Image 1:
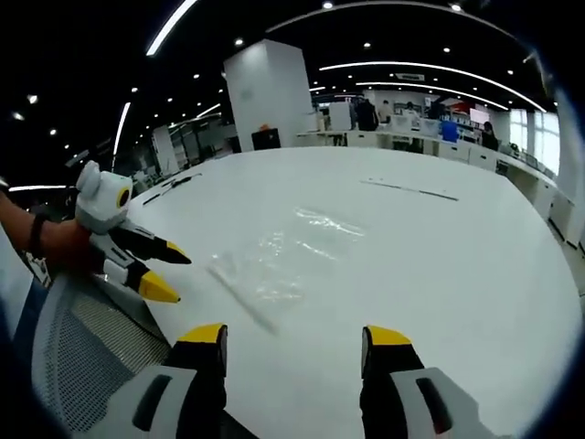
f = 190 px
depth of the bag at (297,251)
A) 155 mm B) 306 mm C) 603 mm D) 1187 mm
B) 306 mm
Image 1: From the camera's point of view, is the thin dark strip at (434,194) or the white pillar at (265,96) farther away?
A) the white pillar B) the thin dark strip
A) the white pillar
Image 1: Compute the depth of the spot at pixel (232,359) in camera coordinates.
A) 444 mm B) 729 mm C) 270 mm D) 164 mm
D) 164 mm
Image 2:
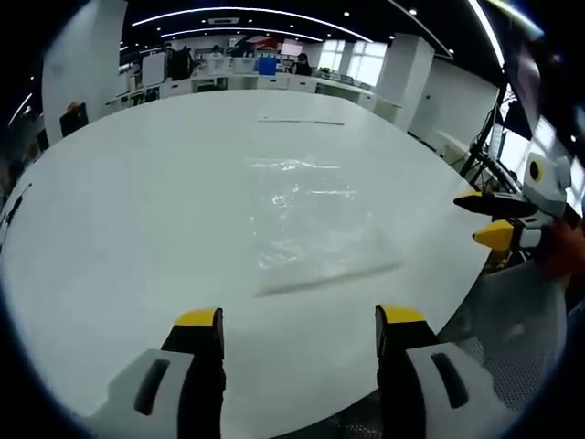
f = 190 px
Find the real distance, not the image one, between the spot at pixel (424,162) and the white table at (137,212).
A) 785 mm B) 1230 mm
A) 785 mm
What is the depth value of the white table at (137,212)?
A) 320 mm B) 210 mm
B) 210 mm
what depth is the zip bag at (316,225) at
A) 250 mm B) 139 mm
A) 250 mm
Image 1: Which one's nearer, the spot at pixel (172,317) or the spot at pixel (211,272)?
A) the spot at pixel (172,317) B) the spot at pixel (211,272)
A) the spot at pixel (172,317)
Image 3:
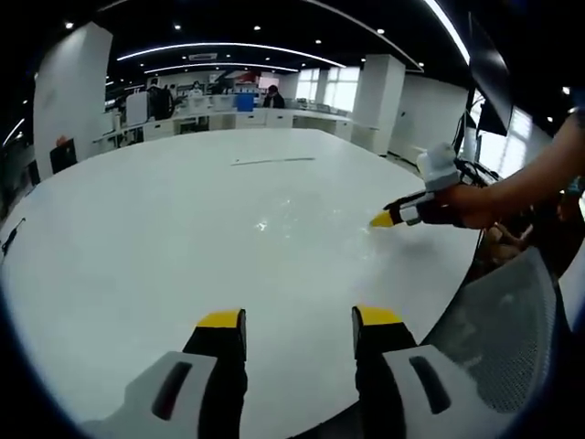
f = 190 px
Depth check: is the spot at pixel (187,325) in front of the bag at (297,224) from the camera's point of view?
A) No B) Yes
B) Yes
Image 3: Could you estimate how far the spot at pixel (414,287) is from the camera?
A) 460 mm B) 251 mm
B) 251 mm
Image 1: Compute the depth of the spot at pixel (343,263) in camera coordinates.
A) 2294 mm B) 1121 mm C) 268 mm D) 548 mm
C) 268 mm
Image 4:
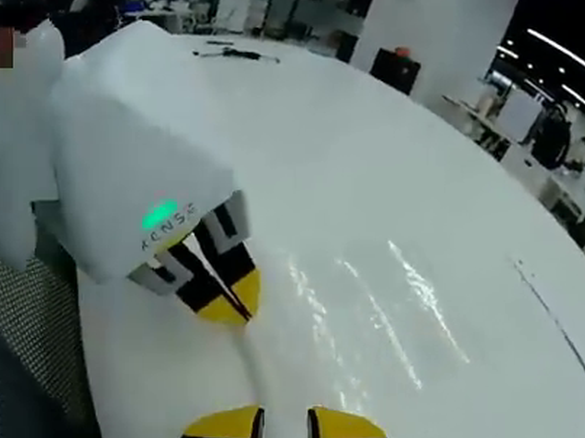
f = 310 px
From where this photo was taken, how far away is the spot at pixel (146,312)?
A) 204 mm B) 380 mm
A) 204 mm
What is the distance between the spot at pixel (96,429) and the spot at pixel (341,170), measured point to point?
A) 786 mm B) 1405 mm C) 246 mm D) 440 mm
D) 440 mm
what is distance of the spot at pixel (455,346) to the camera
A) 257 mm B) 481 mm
A) 257 mm
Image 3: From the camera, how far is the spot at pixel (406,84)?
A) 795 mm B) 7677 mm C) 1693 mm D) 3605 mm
D) 3605 mm
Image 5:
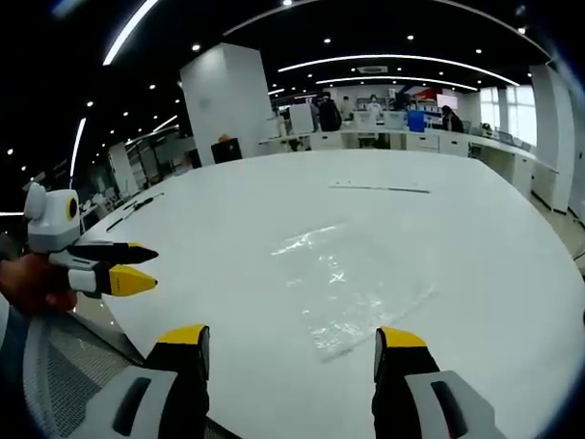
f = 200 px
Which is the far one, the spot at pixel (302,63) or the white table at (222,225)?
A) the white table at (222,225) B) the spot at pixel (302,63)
B) the spot at pixel (302,63)
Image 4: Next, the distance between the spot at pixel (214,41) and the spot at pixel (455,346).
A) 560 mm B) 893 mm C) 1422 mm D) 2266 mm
C) 1422 mm
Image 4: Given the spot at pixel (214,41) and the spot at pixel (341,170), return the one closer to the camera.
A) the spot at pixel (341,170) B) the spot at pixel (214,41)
A) the spot at pixel (341,170)
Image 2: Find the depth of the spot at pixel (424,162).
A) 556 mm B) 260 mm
A) 556 mm
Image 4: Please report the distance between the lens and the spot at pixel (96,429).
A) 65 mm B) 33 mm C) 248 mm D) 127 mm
D) 127 mm
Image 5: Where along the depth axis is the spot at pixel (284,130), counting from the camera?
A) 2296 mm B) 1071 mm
A) 2296 mm
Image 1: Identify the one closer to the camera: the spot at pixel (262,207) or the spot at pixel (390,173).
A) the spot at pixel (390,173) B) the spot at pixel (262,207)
B) the spot at pixel (262,207)
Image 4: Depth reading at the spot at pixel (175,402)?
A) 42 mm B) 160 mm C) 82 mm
B) 160 mm
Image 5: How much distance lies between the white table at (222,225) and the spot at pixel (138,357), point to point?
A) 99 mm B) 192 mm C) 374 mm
C) 374 mm
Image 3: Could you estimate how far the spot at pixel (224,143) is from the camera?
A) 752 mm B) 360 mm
A) 752 mm
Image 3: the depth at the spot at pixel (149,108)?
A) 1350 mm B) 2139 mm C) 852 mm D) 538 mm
A) 1350 mm
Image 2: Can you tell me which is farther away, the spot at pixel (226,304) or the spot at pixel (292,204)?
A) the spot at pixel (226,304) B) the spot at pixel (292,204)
B) the spot at pixel (292,204)
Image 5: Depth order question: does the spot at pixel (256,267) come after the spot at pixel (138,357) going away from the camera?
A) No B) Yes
B) Yes
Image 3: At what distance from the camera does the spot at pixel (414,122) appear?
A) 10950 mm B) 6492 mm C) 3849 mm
C) 3849 mm
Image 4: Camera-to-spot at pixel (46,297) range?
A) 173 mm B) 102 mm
A) 173 mm
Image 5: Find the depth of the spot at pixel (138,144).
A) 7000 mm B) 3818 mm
B) 3818 mm
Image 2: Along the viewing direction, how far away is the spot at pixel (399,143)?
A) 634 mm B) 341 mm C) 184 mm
A) 634 mm
